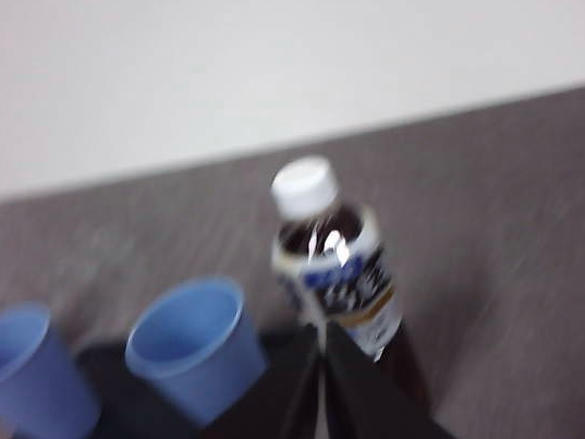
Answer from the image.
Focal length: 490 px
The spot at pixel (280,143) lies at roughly 32.1 inches from the camera.
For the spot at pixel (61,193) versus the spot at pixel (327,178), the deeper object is the spot at pixel (61,193).
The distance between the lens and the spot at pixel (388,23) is 26.4 inches.
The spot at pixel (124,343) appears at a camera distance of 20.3 inches.
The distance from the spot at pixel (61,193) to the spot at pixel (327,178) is 32.1 inches.
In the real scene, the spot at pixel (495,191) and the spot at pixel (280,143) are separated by 15.3 inches, point to point.
